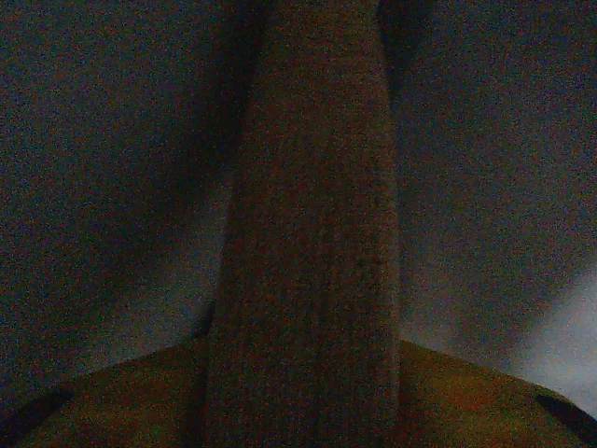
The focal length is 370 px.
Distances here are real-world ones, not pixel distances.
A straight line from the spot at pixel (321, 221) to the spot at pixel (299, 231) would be 0.4 cm long.
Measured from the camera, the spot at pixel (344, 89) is 7.3 cm away.
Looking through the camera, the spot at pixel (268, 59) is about 7.6 cm away.
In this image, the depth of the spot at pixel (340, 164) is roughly 6.9 cm.
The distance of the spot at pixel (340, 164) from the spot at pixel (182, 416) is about 5.3 cm.
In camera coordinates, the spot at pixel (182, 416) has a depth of 6.3 cm.
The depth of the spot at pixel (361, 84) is 7.4 cm.
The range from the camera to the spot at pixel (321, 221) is 6.7 cm.
